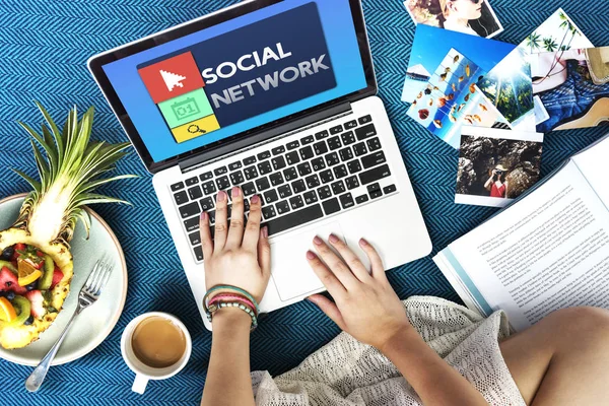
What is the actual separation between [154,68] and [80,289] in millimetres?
405

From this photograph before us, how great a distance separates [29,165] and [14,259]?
210mm

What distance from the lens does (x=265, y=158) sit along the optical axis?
861 mm

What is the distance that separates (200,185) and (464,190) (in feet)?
1.60

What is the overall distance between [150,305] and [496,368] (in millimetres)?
612

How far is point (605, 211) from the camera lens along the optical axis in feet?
2.89

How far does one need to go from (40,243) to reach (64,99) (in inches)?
11.0

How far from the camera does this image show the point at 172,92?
0.78 metres

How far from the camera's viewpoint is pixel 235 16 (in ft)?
2.35

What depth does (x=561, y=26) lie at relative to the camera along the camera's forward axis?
0.91 meters

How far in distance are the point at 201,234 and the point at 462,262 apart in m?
0.48

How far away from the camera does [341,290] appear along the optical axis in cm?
87

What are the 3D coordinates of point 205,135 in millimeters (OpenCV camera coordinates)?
(-170, -116, 841)

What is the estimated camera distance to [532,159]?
91 centimetres

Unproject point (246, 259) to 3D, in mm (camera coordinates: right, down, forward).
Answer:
(-100, 96, 837)

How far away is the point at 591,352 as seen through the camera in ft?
2.60

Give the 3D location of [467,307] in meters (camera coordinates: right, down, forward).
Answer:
(0.31, 0.20, 0.92)

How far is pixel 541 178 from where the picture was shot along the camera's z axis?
922 mm
